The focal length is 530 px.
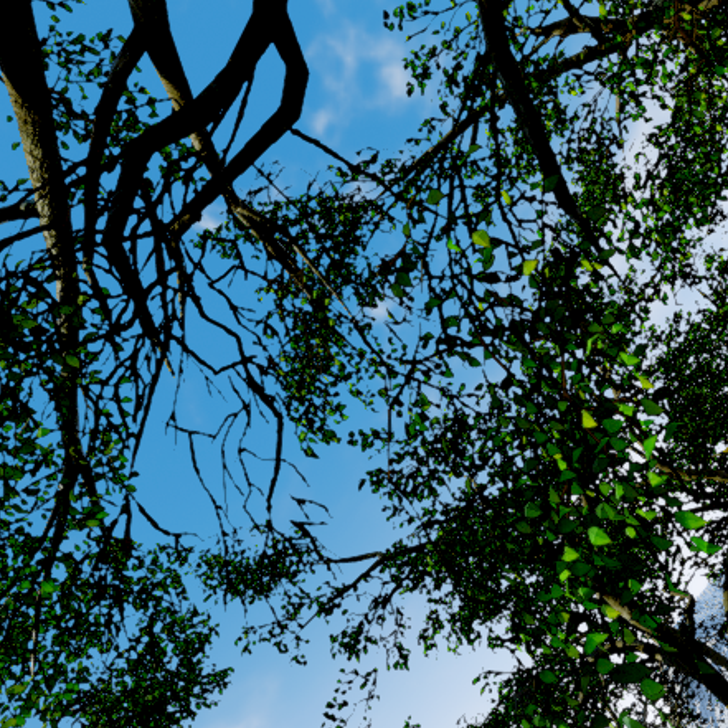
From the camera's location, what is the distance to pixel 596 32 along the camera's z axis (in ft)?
29.9

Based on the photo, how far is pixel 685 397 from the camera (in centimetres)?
2002

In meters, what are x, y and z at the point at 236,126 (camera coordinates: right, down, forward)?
(-0.64, -1.23, 2.87)

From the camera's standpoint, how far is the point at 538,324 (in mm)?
3140

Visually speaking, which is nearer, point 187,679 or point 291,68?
point 291,68

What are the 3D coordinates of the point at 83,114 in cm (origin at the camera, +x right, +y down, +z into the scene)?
(-386, -345, 788)

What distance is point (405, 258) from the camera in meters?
3.38

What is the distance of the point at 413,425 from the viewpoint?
13.7 feet

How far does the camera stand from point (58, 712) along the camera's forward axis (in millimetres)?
7579

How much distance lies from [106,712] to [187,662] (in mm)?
2093

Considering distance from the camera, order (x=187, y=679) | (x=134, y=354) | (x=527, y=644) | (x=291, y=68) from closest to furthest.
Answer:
(x=134, y=354), (x=291, y=68), (x=527, y=644), (x=187, y=679)

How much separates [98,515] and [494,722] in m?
9.02

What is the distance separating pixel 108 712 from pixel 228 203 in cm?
1313

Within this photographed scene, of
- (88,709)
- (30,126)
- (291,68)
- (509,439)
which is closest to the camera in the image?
(291,68)

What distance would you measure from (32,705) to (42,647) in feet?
10.7

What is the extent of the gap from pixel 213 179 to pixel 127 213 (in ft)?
1.78

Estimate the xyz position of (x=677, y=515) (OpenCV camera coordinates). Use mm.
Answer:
(1543, 748, 2437)

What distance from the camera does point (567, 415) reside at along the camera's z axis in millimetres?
3464

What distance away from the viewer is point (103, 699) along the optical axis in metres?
12.2

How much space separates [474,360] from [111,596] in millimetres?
8809

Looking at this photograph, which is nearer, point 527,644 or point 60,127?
point 527,644

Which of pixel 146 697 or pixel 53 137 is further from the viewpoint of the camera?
pixel 146 697

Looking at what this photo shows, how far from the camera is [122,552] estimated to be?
9.89 m
